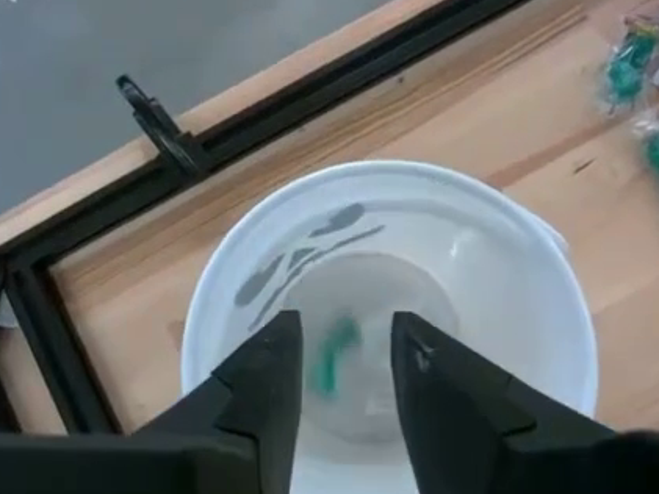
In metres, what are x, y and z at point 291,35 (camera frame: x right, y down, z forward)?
(-0.094, -0.521, 1.242)

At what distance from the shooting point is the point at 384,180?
21.4cm

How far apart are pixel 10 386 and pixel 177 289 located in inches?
4.52

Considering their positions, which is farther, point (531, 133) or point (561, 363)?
point (531, 133)

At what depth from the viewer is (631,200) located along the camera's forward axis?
305 mm

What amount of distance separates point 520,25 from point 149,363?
30.9cm

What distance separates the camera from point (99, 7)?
1.269 m

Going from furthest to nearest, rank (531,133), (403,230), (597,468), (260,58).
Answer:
(260,58), (531,133), (403,230), (597,468)

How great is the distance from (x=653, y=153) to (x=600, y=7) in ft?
0.327

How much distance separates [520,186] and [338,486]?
20.5 centimetres

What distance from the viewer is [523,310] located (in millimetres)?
199

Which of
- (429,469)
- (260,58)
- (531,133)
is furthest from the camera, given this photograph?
(260,58)

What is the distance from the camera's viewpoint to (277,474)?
7.1cm

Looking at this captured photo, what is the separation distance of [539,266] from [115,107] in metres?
1.247

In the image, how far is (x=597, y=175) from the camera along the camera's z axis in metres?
0.308

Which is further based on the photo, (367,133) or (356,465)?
(367,133)

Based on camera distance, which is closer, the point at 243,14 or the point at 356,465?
the point at 356,465

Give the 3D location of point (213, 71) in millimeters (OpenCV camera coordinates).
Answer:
(-285, -431, 1230)

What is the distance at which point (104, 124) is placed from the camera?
3.974 feet

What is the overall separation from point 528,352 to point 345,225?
102mm

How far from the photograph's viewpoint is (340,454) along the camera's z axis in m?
0.291

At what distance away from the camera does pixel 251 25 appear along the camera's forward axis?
124.9 cm

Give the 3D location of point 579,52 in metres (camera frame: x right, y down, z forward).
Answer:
(0.155, -0.121, 0.320)
